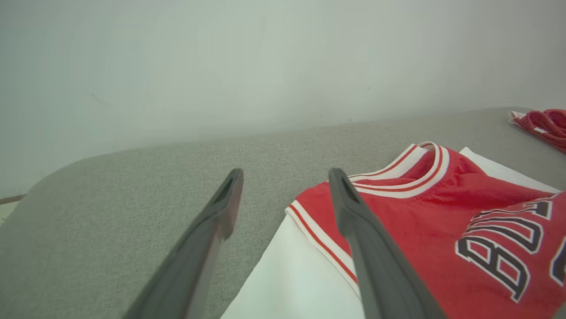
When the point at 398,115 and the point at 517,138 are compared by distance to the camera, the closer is the point at 517,138.
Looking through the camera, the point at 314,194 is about 20.7 cm away.
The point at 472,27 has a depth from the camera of 47.3 cm.
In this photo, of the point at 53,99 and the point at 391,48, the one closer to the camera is the point at 53,99.
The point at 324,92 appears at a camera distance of 47.8 cm.
